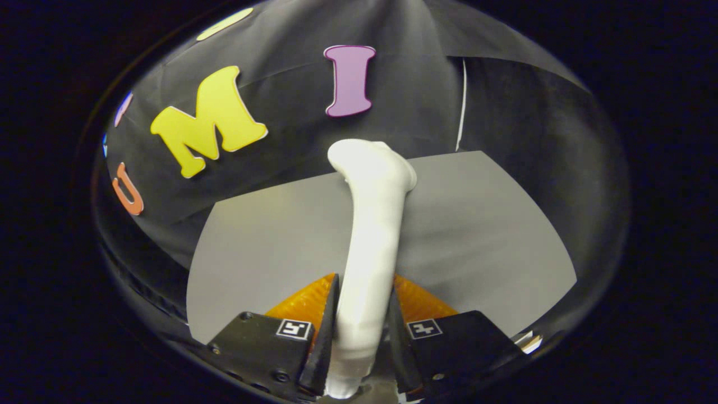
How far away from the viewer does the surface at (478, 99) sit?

33.5 centimetres.

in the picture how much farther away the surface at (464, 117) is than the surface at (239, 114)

7.2 centimetres.

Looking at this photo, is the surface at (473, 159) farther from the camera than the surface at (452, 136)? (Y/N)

N.

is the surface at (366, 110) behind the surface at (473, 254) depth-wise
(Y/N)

Y.

